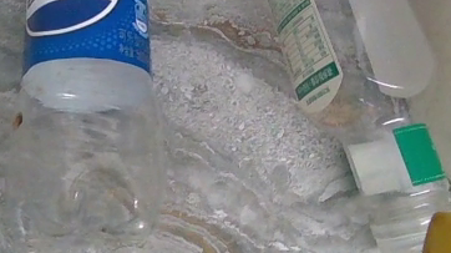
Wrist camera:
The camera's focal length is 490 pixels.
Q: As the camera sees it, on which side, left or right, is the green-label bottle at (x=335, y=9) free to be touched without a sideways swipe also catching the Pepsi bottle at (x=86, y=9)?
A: right
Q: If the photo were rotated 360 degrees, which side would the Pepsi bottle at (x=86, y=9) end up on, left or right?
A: left
